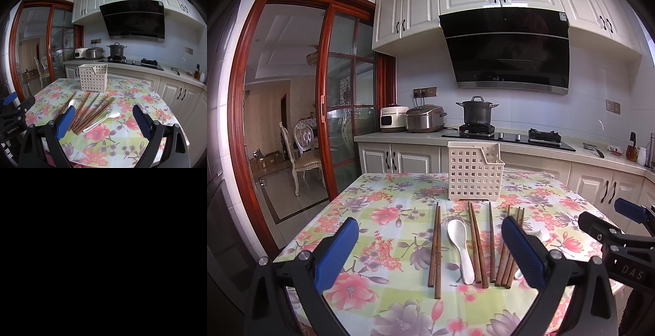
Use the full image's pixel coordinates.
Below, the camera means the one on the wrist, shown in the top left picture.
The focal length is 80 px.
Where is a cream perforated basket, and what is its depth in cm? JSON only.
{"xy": [93, 78], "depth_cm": 41.9}
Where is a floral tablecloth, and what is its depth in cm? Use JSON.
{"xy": [129, 103], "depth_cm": 35.5}
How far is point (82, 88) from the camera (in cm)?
45.9
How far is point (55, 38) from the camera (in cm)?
114.3
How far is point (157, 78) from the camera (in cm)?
64.0
